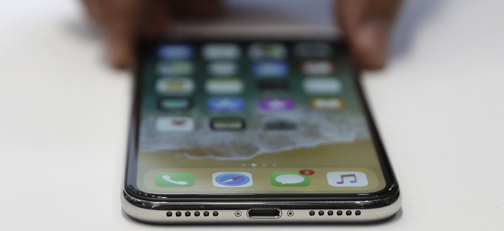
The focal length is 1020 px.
Between the stainless steel phone frame at (245,203) and the spot at (384,122), which is at greater depth? Reply in plain English.
The spot at (384,122) is farther.

Looking at this photo, what's the depth of the spot at (239,112), in mm? Reply in plain English.
That's 301 mm.

Of the two, the spot at (152,22) and the smartphone at (252,134), which one is farther back? Reply in plain English.
The spot at (152,22) is deeper.

Compute the depth of the spot at (326,48) in camera coordinates. Answer in mm. Reply in plain English.
Its depth is about 332 mm.

Find the distance between the stainless steel phone frame at (245,203) and the spot at (384,122). Answer in mm. Reply in plain English.
My estimate is 65 mm.

Measure how far the spot at (239,112) and the smartphone at (252,134) are from each other. Answer in mm. Reply in plain English.
13 mm or so.

Could you work out the distance between the spot at (152,22) and the spot at (326,48), in mm? Reply in plain English.
Roughly 61 mm.

